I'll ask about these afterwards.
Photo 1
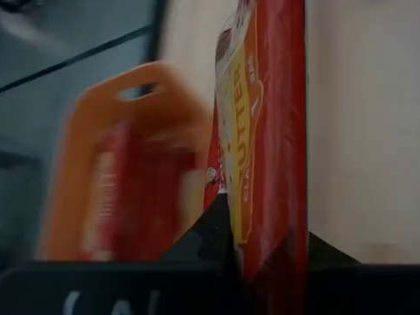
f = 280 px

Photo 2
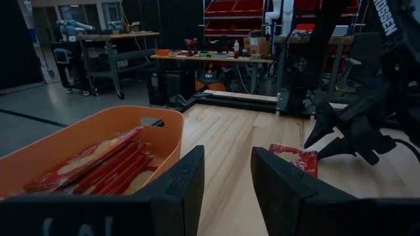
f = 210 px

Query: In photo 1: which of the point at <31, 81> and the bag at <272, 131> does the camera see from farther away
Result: the point at <31, 81>
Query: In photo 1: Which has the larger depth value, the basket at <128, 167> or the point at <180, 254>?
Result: the basket at <128, 167>
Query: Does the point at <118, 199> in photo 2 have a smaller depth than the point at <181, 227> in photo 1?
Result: yes
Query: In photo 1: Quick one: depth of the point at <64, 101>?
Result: about 232.0 cm
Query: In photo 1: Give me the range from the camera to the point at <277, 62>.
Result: about 6.0 cm
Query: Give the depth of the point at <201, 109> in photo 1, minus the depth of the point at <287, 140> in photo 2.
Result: -26.7 cm
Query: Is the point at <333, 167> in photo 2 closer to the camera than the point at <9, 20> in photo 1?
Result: yes
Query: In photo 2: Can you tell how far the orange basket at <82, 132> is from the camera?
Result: about 39.2 cm
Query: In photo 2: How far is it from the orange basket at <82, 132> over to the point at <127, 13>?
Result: about 471.5 cm
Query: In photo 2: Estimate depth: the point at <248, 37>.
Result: about 301.8 cm
